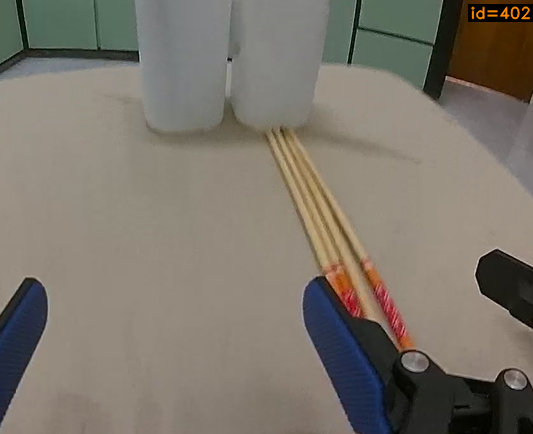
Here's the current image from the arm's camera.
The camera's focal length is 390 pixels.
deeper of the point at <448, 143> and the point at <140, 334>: the point at <448, 143>
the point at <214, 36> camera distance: 26 centimetres
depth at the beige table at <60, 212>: 22 centimetres
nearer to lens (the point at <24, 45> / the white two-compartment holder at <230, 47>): the white two-compartment holder at <230, 47>
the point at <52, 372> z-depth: 15 centimetres
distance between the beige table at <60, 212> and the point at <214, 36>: 16 centimetres
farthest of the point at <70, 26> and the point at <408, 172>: the point at <70, 26>
